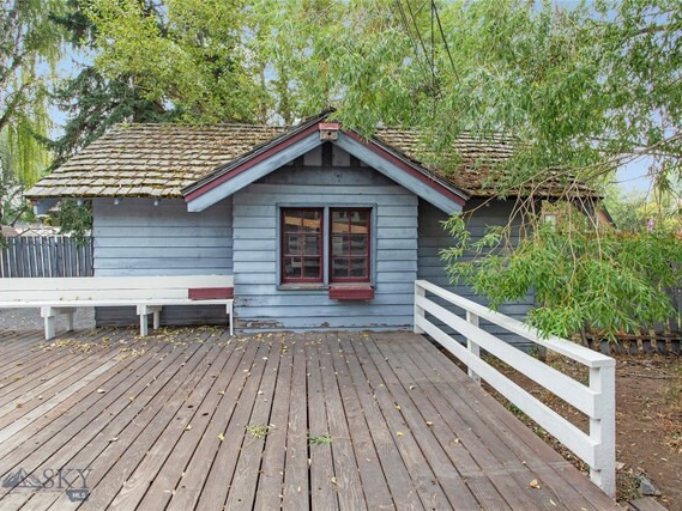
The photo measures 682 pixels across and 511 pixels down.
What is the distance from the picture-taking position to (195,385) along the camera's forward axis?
406 cm

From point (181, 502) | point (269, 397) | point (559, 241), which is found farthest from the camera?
point (269, 397)

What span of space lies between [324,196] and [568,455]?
434 cm

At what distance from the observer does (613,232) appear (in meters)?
3.33

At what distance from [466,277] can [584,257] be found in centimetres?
89

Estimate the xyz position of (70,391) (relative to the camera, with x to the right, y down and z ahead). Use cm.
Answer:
(-263, 133, 388)

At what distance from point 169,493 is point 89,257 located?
36.9 ft

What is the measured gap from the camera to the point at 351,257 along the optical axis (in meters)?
6.44

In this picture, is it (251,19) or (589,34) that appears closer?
(589,34)

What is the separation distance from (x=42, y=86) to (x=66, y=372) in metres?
14.3

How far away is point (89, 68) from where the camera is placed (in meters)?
13.0

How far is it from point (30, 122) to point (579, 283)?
18052 mm

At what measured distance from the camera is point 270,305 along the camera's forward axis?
6.19m

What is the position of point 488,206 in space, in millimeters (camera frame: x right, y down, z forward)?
(2556, -853, 7142)

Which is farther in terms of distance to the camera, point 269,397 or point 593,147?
point 593,147

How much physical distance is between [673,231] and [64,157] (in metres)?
15.5

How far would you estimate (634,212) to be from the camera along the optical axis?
4.31 metres

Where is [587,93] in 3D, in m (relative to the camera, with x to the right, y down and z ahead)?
(2.33, -1.53, 3.91)

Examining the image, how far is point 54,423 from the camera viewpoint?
3.22 meters

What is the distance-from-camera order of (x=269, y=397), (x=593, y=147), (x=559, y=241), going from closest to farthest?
(x=559, y=241) → (x=269, y=397) → (x=593, y=147)

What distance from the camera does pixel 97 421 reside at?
10.6 feet

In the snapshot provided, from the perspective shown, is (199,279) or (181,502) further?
(199,279)

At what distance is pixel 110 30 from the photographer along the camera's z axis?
1188 centimetres
